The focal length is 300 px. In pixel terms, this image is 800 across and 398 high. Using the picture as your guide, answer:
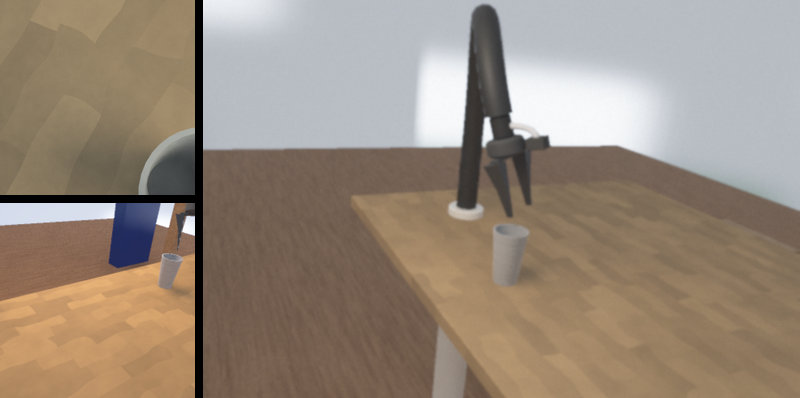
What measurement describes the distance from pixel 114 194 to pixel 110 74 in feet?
0.335

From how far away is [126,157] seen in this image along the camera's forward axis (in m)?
0.254

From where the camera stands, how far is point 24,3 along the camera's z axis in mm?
294

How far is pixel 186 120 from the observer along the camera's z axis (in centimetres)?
25.7

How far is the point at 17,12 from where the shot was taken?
292 millimetres

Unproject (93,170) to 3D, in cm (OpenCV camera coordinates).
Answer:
(-0.3, 6.1, 25.3)

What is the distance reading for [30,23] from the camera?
0.947 ft

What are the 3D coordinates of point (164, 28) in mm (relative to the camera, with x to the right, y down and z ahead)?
(61, -64, 278)

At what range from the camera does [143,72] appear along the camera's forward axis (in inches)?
10.61

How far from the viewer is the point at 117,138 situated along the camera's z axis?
0.258 m

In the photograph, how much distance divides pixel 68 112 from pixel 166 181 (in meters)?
0.100

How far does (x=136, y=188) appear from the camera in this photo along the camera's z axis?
0.248 m

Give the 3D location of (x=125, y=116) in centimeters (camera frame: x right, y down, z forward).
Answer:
(2.5, 1.6, 26.2)

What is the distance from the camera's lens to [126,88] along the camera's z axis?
0.267 metres
